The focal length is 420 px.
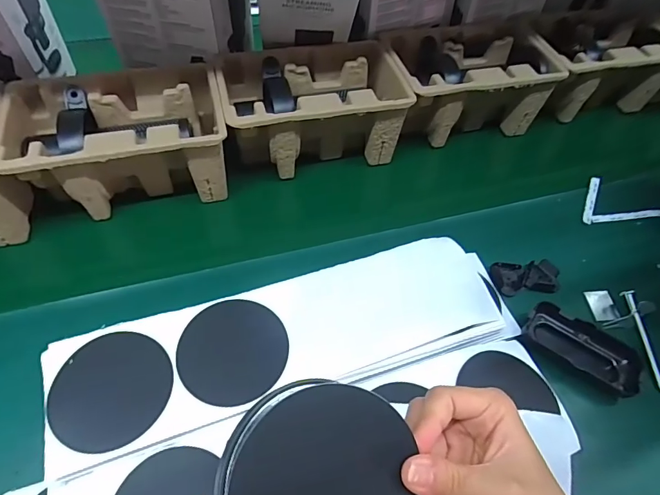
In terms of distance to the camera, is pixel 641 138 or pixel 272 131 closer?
pixel 272 131

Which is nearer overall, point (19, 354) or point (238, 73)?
point (19, 354)

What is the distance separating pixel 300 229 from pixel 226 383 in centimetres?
30.6

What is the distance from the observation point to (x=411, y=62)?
598 mm

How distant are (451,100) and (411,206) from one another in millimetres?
174

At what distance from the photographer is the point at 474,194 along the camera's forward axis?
704mm

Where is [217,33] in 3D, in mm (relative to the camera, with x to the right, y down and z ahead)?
(-143, -272, 540)

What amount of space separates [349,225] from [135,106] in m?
0.323

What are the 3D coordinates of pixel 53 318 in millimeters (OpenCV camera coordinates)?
(-280, 71, 434)

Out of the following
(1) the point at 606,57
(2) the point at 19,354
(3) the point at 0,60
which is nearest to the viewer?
(2) the point at 19,354

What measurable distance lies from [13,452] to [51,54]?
1.726 feet

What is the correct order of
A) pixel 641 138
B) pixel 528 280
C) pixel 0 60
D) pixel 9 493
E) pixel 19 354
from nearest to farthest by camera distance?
pixel 9 493 → pixel 19 354 → pixel 528 280 → pixel 0 60 → pixel 641 138

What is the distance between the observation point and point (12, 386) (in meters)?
0.395

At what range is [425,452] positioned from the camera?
0.720 ft

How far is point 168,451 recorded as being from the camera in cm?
33.4

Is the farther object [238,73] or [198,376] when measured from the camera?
[238,73]

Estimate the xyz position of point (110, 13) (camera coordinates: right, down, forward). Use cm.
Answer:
(-27.8, -29.6, 53.9)

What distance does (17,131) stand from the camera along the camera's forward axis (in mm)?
458

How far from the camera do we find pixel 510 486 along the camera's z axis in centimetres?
21.3

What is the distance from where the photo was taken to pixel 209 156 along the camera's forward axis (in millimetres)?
471

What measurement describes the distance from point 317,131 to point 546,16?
0.439 m

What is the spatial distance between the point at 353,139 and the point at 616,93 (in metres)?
0.459

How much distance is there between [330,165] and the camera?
1.965ft
